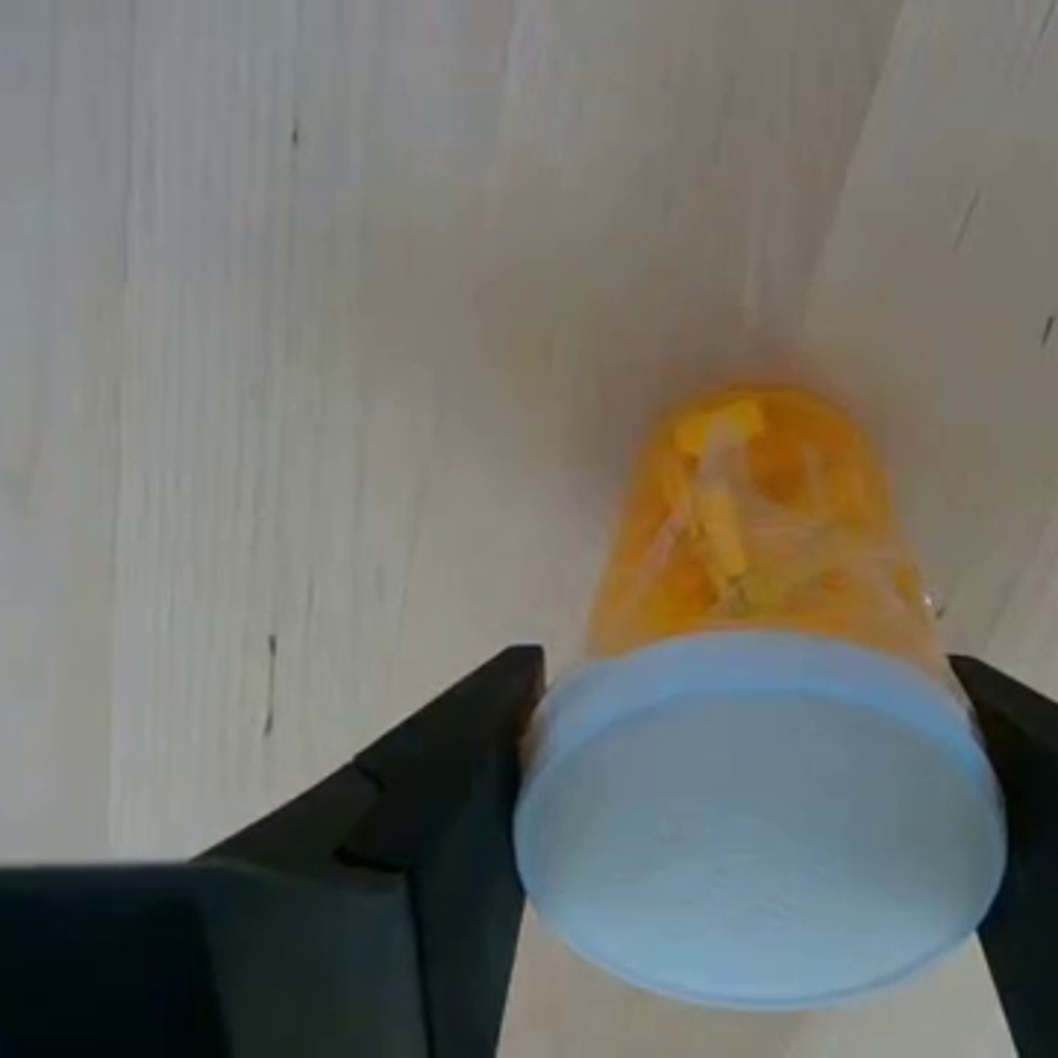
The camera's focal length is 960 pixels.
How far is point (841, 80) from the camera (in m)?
0.119
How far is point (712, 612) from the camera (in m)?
0.084
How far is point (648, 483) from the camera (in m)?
0.128
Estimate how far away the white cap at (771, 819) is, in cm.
8.1
